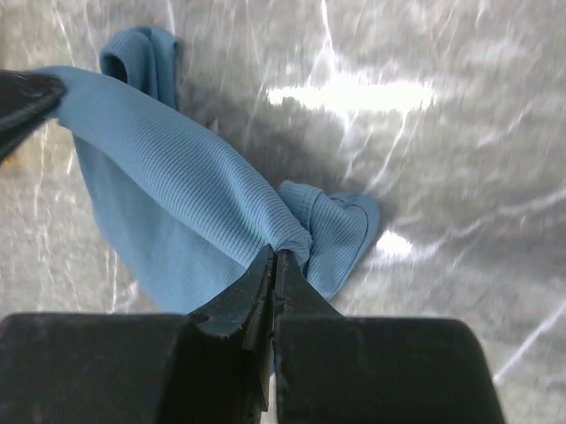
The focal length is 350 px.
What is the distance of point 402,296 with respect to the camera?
7.49 inches

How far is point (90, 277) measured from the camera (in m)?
0.359

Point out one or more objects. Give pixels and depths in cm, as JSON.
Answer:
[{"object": "blue cloth", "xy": [177, 186], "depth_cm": 15.4}]

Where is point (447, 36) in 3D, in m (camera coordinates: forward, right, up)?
(0.151, 0.069, 0.076)

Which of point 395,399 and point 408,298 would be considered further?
point 408,298

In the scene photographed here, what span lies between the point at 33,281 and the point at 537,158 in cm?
53.0

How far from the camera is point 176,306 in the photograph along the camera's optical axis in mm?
240

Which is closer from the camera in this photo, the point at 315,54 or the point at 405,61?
the point at 405,61

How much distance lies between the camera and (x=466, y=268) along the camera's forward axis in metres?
0.170

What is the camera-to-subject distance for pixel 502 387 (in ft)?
0.572

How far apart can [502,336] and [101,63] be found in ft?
0.897

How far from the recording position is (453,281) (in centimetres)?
17.4

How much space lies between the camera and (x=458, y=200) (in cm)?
16.4

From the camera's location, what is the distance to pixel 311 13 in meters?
0.179

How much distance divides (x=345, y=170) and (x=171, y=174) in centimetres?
9.0

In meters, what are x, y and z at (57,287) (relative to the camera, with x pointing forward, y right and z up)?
(0.404, -0.272, -0.091)

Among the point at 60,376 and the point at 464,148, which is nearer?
the point at 60,376

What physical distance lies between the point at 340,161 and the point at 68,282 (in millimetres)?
356
